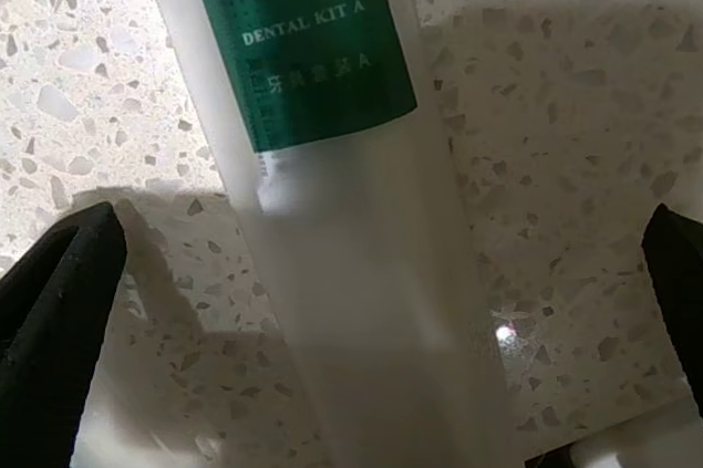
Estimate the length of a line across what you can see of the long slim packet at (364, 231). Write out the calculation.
Actual span ≈ 3.8 cm
Edges: (258, 273), (459, 194)
Apparent span = √((459 - 258)² + (273 - 194)²) = 216 px
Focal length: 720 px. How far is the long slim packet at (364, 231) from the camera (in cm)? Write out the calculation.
Distance = focal length · actual span / apparent span = 720 · 3.8 / 216 = 12.7 cm
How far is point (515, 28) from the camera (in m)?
0.12
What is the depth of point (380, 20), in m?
0.10
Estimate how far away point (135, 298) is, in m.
0.14
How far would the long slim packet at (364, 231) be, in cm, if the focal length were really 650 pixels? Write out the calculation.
Distance = focal length · actual span / apparent span = 650 · 3.8 / 216 = 11.4 cm
